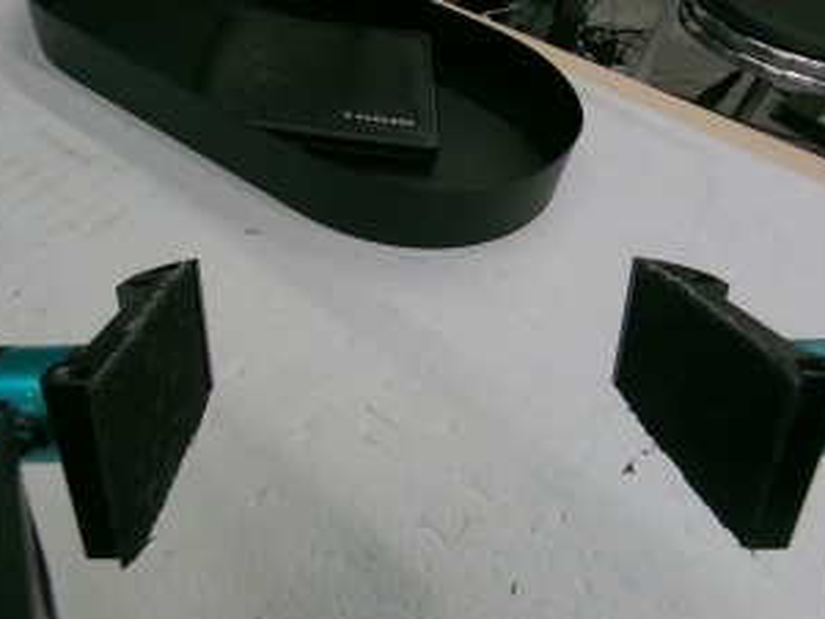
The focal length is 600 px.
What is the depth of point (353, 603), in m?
0.15
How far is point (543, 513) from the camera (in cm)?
17.4
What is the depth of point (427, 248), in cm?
24.0
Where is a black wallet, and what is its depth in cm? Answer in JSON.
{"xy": [325, 86], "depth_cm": 27.9}
